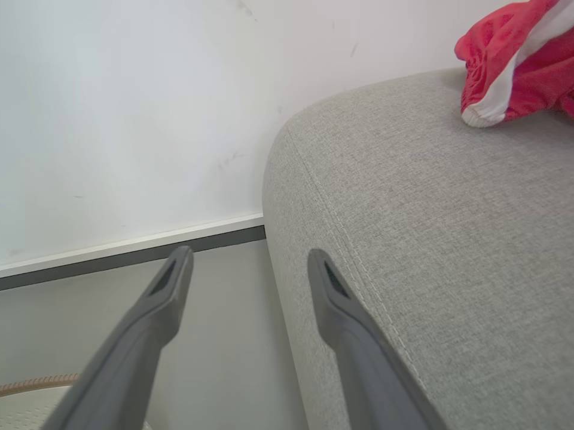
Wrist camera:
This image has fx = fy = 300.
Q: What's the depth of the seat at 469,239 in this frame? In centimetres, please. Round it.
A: 16 cm
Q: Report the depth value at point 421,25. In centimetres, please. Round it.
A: 47 cm
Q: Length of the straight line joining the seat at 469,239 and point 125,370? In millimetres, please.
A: 167 mm
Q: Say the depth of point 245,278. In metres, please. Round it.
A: 0.58 m
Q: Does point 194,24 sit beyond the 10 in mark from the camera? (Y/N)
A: Y
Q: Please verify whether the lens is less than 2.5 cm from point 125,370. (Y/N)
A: N
